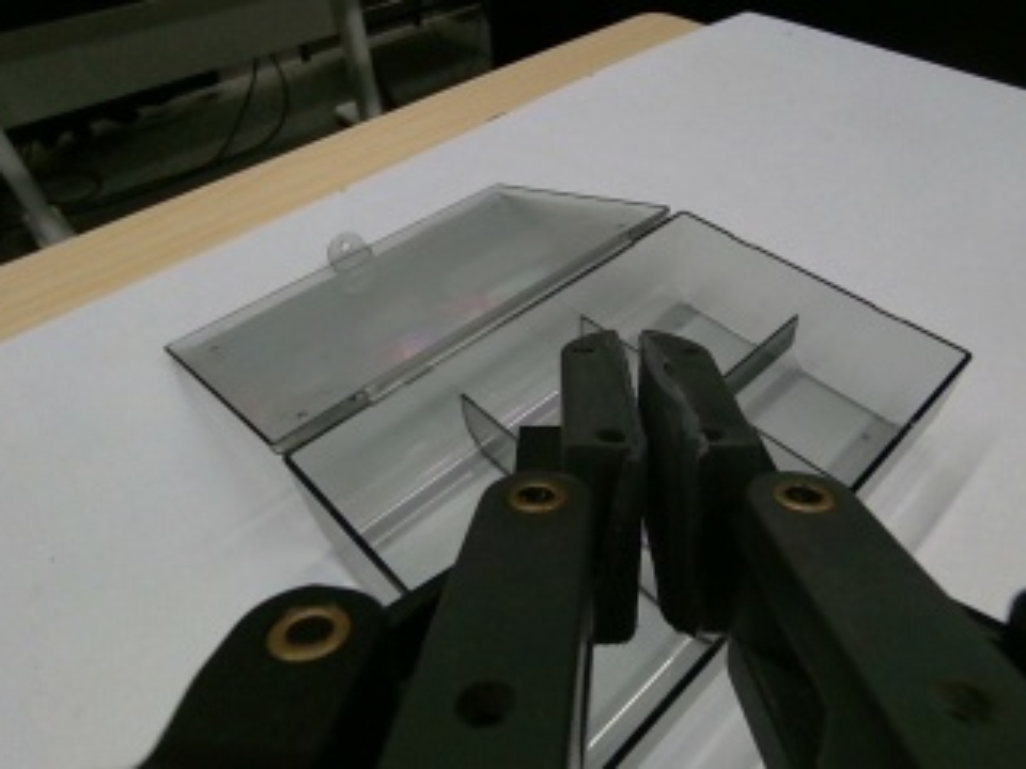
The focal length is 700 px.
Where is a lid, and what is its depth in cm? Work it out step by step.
Position in the image: (319, 347)
Edges: (226, 399), (561, 193)
Size in pixels = √((561 − 226)² + (399 − 193)²) = 393 px
Actual size ≈ 18.0 cm
Distance from the camera = focal length × actual size ÷ size in pixels = 700 × 18.0 ÷ 393 = 32.1 cm
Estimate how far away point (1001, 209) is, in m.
0.365
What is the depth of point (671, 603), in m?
0.087
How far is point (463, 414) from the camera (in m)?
0.258
